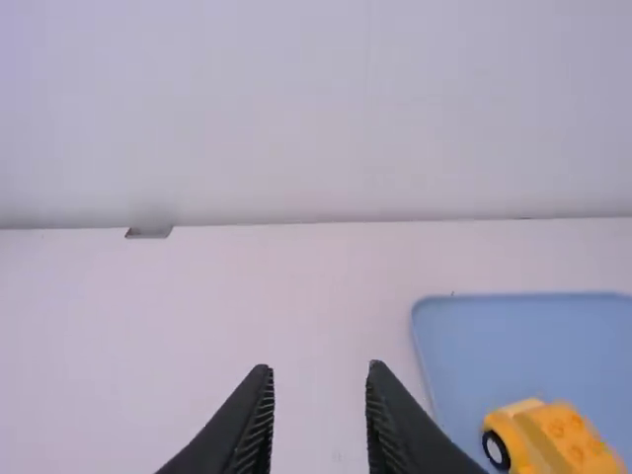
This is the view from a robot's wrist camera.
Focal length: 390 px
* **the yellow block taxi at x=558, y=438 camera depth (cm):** 25.3
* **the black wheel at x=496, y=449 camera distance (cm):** 29.1
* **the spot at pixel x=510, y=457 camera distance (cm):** 28.5
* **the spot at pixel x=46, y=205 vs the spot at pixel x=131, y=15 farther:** spot at pixel x=46, y=205
